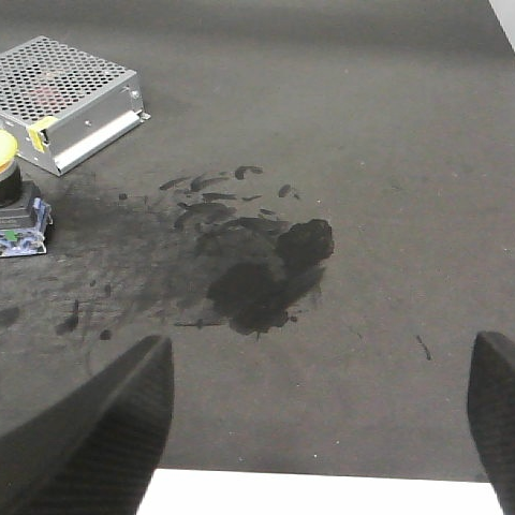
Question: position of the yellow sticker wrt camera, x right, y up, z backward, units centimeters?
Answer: (-19.6, 8.5, -37.9)

